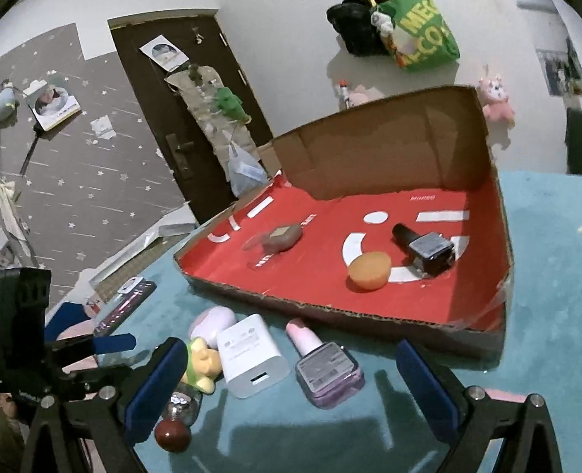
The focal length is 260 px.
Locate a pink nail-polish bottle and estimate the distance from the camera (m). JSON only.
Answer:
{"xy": [323, 366], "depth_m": 0.136}

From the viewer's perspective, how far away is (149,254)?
3.250ft

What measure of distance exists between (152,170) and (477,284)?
122.2 cm

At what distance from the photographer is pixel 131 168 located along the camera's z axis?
94.3 centimetres

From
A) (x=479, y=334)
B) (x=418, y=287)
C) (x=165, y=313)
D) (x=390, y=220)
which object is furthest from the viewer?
(x=165, y=313)

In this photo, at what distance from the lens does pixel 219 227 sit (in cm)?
37.5

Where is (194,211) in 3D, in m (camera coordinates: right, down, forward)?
(-0.489, -0.133, 1.224)

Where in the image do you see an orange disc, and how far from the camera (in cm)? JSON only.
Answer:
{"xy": [369, 269], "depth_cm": 19.8}

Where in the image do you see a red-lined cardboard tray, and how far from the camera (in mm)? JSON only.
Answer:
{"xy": [331, 310], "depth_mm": 142}

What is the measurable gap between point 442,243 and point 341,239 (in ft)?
0.43

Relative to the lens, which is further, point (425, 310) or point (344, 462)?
point (425, 310)

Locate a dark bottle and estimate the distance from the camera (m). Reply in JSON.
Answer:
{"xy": [426, 246], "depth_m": 0.186}

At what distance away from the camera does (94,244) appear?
80.4 centimetres

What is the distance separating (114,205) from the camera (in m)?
0.88

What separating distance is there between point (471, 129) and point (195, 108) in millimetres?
1353

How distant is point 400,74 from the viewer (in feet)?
3.35

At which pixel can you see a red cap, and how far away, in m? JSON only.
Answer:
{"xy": [173, 436], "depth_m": 0.119}

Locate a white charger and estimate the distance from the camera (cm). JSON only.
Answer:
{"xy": [254, 361], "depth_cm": 15.4}

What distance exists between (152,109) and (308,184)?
3.590 ft

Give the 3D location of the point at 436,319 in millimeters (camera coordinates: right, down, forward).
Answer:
(99, 54, 145)

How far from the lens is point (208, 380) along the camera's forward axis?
0.17 m

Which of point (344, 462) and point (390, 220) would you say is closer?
point (344, 462)

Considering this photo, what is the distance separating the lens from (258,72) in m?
1.45
